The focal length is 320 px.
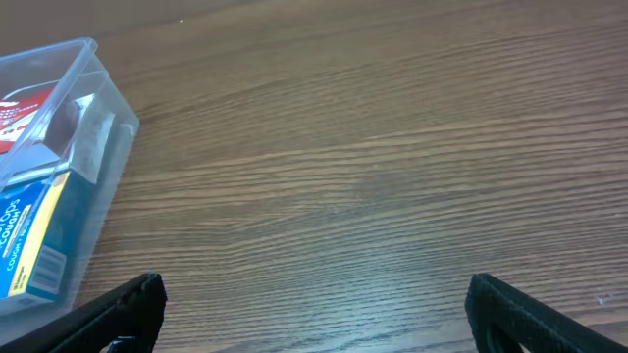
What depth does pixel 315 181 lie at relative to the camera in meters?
0.274

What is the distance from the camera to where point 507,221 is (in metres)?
0.220

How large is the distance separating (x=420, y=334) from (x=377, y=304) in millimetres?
30

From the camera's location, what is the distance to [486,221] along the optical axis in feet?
0.731

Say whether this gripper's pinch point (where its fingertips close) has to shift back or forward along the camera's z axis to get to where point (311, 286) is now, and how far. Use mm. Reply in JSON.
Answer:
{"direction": "forward", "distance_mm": 122}

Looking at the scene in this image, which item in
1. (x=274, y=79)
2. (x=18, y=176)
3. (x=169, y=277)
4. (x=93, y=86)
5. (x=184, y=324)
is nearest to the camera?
(x=184, y=324)

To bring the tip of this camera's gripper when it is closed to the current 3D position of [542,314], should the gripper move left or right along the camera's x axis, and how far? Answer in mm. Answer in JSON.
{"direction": "right", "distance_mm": 49}

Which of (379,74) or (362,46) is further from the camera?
(362,46)

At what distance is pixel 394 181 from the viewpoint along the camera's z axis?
0.847 feet

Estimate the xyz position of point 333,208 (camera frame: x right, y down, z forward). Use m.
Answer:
(0.017, 0.026, 0.253)

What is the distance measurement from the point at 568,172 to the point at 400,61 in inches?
7.87

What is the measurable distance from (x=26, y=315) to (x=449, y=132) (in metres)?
0.366

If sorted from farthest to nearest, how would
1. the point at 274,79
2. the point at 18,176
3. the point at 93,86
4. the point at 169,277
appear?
the point at 274,79 > the point at 93,86 > the point at 18,176 > the point at 169,277

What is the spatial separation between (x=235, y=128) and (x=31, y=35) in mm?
545

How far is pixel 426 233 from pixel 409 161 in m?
0.069

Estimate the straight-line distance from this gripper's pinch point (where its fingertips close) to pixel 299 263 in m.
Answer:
0.138

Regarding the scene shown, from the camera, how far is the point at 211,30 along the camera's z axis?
506 millimetres

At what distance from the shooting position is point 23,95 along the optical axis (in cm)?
32.3

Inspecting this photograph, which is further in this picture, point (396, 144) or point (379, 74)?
point (379, 74)

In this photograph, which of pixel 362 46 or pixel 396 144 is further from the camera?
pixel 362 46

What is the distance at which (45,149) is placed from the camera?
0.276 meters

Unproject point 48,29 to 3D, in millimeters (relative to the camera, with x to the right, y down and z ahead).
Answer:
(-482, -267, 579)

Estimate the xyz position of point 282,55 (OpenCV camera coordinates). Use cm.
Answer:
(-3.8, -15.7, 41.6)

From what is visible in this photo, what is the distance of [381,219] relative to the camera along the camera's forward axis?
239mm

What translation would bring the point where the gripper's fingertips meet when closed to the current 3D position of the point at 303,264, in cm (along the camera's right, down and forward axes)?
(-0.5, 2.9, 13.3)

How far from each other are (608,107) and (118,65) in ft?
1.983

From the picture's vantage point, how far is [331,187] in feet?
0.875
